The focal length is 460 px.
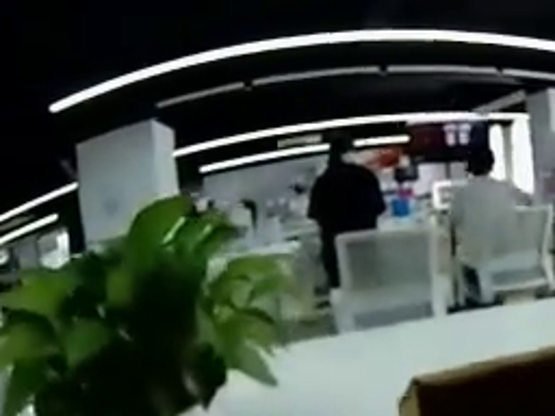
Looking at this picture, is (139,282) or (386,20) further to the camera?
(386,20)

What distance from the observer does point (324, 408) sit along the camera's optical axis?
0.624m

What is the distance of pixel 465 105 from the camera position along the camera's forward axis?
6.267 m

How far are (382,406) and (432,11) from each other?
4.165 meters

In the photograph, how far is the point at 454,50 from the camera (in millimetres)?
4754

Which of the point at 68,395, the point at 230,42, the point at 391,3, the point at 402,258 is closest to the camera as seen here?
the point at 68,395

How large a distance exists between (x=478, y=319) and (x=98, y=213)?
5.298m

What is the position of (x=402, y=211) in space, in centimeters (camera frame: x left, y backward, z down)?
(-139.9, -510.8, 3.0)

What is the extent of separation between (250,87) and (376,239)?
12.621ft

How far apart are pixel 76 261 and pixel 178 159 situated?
640.9 centimetres

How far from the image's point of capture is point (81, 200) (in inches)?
214.94

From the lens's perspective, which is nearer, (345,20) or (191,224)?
(191,224)

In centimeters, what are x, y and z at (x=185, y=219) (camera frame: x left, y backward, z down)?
(9.2, -45.6, 0.6)

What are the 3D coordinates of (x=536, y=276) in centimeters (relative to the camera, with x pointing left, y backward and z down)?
(-148.3, -232.7, 34.7)

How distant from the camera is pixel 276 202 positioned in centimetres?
655.6

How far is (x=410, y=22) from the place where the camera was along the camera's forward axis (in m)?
4.179

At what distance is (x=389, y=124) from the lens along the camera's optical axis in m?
6.530

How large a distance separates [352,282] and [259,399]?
1.384 metres

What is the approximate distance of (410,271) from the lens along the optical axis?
200.4 cm

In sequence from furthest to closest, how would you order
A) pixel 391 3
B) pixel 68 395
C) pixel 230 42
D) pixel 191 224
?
pixel 230 42 → pixel 391 3 → pixel 191 224 → pixel 68 395

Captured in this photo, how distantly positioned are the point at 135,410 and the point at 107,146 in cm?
567.2

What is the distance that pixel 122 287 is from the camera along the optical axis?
1.300ft

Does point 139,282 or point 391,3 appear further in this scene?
point 391,3
